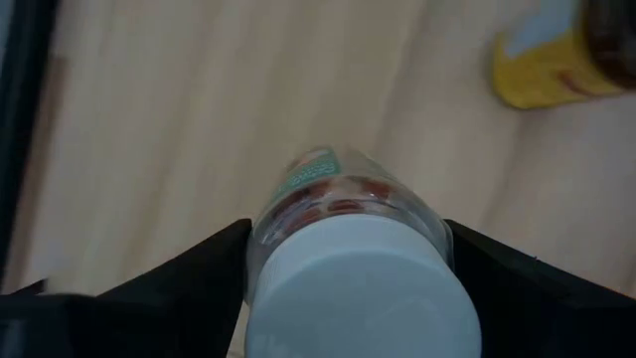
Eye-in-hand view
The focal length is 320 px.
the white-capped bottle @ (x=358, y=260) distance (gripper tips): 2 in
